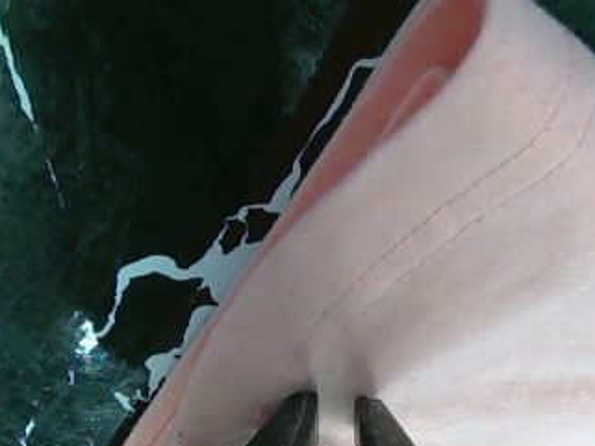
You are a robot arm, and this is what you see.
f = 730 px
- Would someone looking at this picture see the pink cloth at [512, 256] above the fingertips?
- Yes.
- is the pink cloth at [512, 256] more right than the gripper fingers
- Yes.
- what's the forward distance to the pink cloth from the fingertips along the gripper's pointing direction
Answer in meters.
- 0.016 m.
